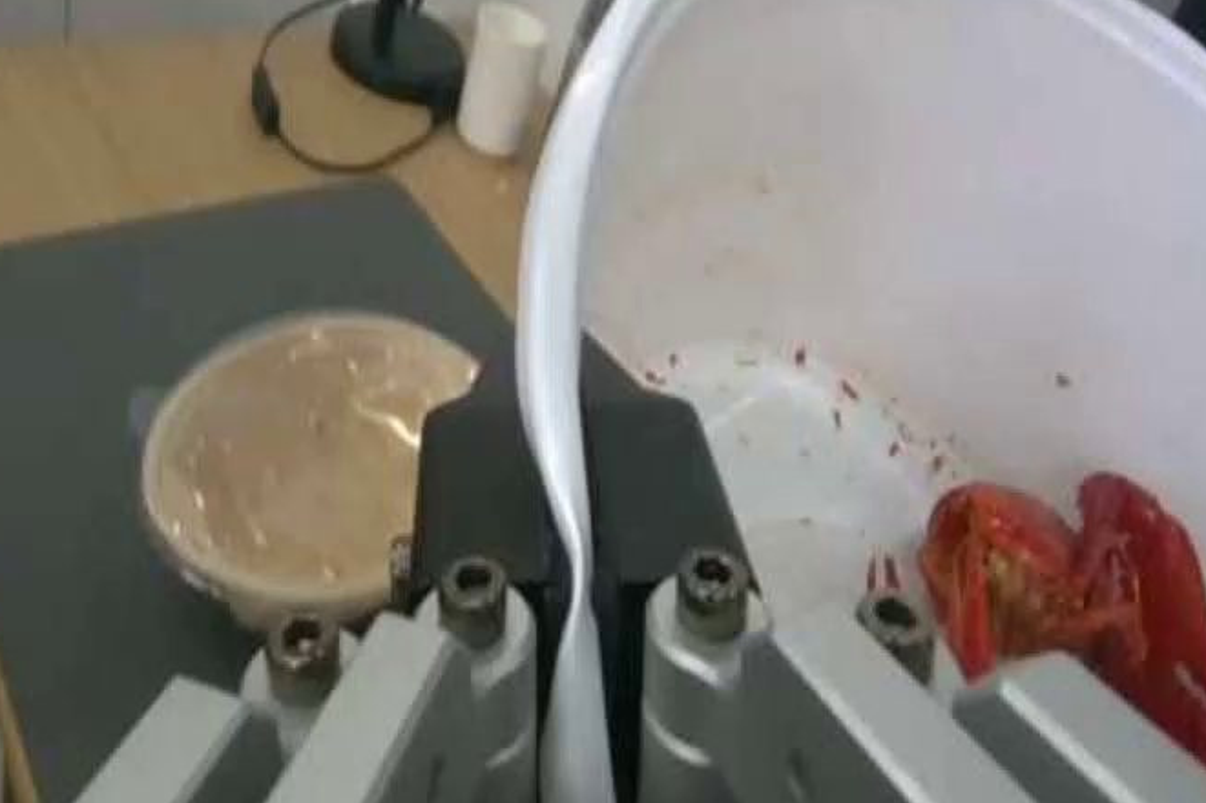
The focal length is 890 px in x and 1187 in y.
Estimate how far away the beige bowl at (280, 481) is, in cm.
50.1
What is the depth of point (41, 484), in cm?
50.5
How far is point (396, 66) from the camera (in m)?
0.933
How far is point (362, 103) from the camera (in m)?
0.908
